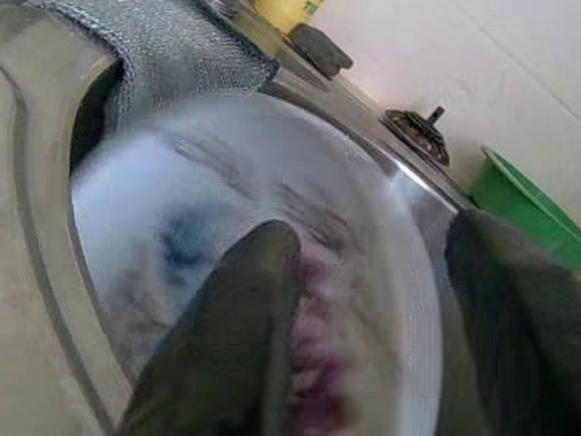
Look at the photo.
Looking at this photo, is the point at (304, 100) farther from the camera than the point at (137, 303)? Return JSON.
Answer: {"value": true}
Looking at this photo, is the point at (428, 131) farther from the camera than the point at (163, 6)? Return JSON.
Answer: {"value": true}
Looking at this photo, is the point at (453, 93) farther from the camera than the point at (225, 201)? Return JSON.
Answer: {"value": true}
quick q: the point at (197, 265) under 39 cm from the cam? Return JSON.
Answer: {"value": true}
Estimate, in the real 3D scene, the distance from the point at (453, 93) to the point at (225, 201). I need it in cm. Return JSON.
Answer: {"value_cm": 43.1}
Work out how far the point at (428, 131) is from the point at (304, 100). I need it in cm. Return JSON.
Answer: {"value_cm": 17.0}
